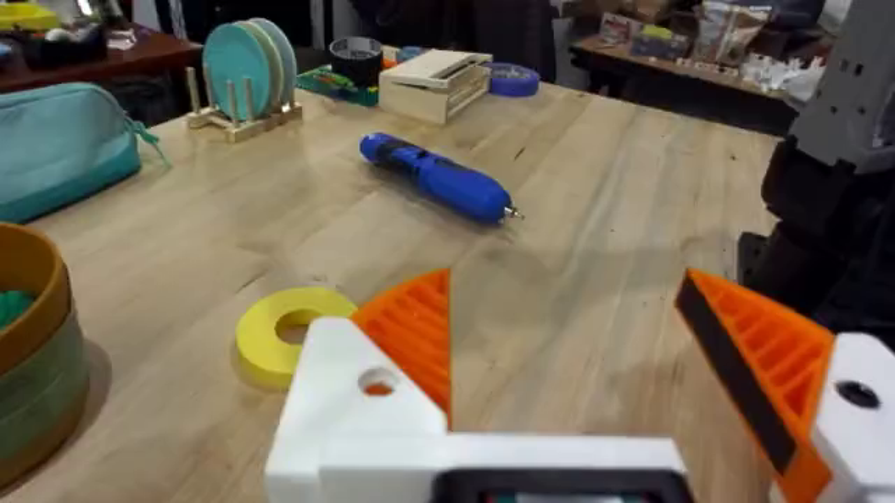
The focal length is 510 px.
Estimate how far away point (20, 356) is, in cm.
24.3
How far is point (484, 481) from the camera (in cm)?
10.5
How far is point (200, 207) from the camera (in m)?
0.52
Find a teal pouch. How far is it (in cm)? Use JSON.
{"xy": [65, 141], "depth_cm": 49.0}
